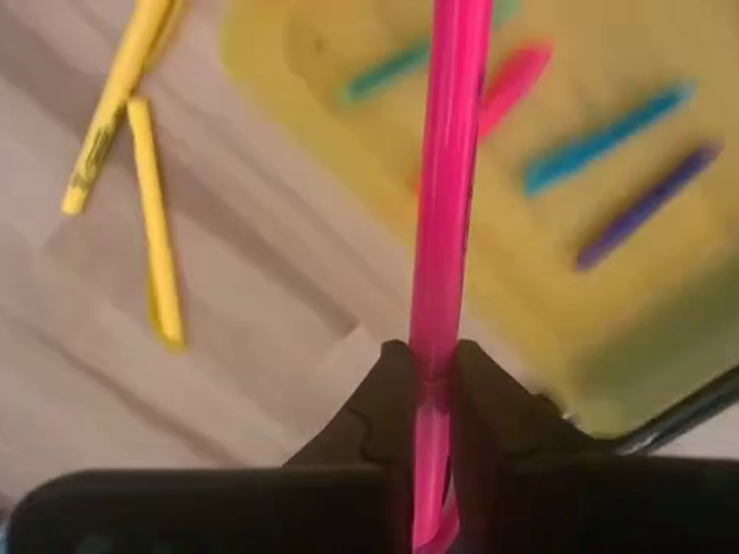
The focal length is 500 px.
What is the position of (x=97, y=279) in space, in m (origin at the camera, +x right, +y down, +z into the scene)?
(-0.150, 0.001, 0.276)

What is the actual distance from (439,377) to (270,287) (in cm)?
19.9

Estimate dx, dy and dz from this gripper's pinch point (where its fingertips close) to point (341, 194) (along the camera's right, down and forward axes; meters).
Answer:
(-0.026, -0.062, 0.149)

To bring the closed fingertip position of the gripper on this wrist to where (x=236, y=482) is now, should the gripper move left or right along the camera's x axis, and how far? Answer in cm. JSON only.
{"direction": "left", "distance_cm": 2.1}

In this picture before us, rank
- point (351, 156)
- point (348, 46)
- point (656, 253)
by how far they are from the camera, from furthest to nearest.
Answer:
point (656, 253), point (351, 156), point (348, 46)

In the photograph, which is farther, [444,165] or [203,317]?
[203,317]

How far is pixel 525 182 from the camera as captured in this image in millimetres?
253

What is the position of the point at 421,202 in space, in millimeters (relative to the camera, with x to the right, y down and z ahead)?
(10, -14, 93)

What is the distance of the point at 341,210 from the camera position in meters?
0.262

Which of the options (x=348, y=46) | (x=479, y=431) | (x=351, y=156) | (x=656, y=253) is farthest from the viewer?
(x=656, y=253)

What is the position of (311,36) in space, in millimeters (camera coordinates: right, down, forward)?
(-26, -108, 224)

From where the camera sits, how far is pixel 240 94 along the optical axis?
235 millimetres

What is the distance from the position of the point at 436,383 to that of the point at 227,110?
0.193 meters

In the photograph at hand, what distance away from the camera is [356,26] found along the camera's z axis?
223 millimetres

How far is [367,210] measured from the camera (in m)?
0.262

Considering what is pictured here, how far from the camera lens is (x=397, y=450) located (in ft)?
0.201

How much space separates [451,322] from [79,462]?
0.338 metres

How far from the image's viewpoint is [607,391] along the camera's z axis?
0.270 metres

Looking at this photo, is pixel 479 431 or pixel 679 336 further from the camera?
pixel 679 336

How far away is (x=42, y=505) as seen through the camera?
0.034 metres

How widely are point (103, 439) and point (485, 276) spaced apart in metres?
0.267

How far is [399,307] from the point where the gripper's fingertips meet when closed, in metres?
0.179

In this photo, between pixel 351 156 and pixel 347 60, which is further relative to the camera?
pixel 351 156

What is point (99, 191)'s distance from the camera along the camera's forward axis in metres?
0.254

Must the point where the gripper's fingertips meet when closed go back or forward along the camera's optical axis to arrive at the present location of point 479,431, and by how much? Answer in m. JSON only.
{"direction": "back", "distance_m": 0.038}

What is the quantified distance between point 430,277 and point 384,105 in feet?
0.540

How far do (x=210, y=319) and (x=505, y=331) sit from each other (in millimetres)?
174
